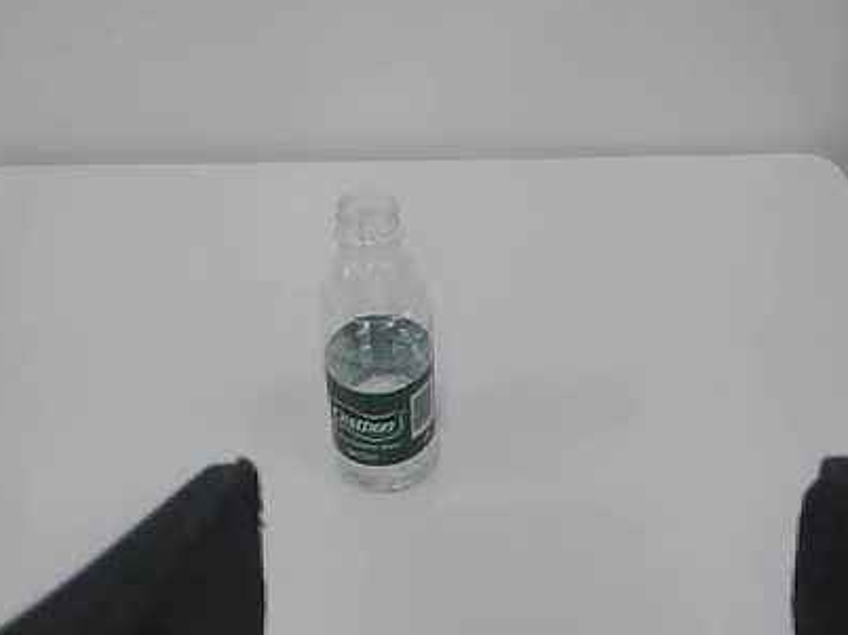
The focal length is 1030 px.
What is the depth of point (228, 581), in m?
0.106
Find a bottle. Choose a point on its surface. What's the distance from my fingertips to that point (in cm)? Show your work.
Where the fingertips would meet: pixel (522, 494), depth ≈ 12.1 cm
Bottle: pixel (380, 313), depth ≈ 49.9 cm
Ahead = object depth - fingertip depth = 49.9 - 12.1 = 37.8 cm
Right of the fingertips ≈ -7.2 cm
Down from the fingertips ≈ -0.8 cm
Total distance = √(ahead² + right² + down²) = √(37.8² + (-7.2)² + (-0.8)²) = 38.5 cm
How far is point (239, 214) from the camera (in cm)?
76.2
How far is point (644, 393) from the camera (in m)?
0.612
